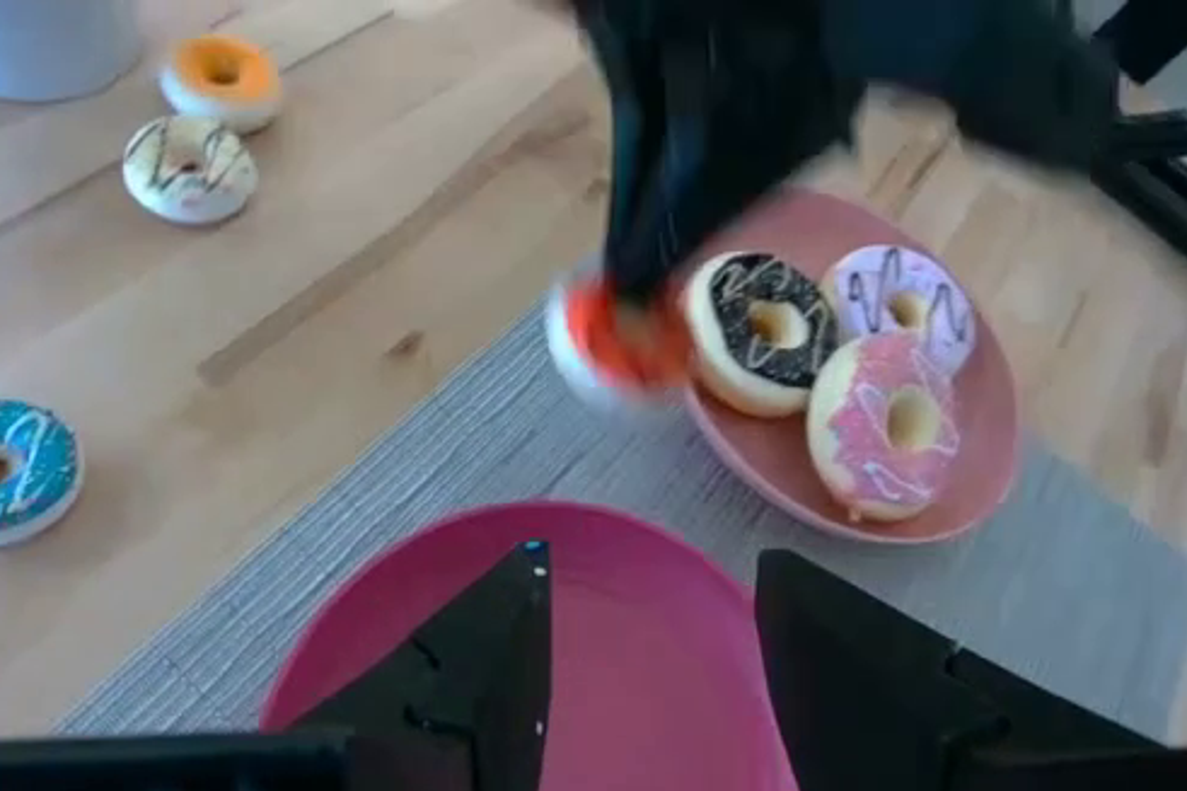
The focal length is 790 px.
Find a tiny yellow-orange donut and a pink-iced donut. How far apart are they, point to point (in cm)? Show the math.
Tiny yellow-orange donut: at (218, 81), depth ≈ 35.7 cm
Pink-iced donut: at (881, 402), depth ≈ 33.6 cm
Gap across the image ≈ 33.2 cm
Depth gap = 35.7 - 33.6 = 2.1 cm
Straight-line distance = sqrt(gap across the image^2 + depth gap^2) = sqrt(33.2^2 + 2.1^2) = 33.3 cm
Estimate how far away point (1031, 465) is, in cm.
43.8
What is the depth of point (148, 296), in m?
0.313
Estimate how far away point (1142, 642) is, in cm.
41.1
